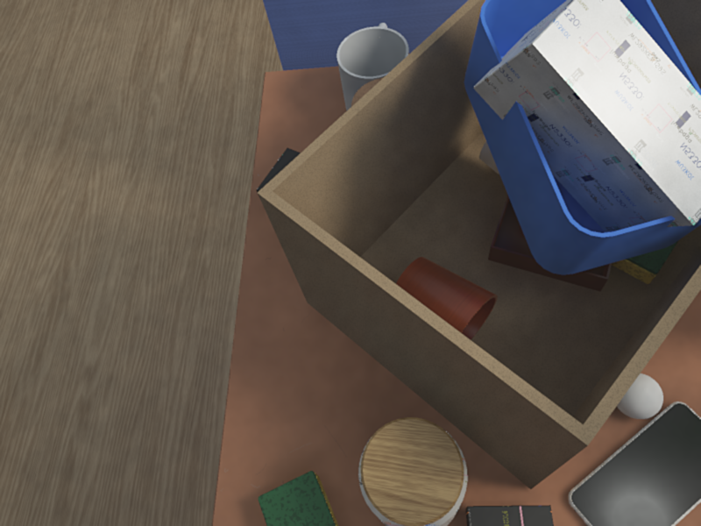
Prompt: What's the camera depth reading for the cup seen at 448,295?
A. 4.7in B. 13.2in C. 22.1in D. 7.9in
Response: C

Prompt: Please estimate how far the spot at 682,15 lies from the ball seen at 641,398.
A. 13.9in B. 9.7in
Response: A

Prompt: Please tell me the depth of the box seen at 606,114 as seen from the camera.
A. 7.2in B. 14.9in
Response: B

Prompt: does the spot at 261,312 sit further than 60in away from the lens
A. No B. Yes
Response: A

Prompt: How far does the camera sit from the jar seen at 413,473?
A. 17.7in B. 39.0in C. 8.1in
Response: A

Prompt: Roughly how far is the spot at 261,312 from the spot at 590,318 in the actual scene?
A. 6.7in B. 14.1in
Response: B

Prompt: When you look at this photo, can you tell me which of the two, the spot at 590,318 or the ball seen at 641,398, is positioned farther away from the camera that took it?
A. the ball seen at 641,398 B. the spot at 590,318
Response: B

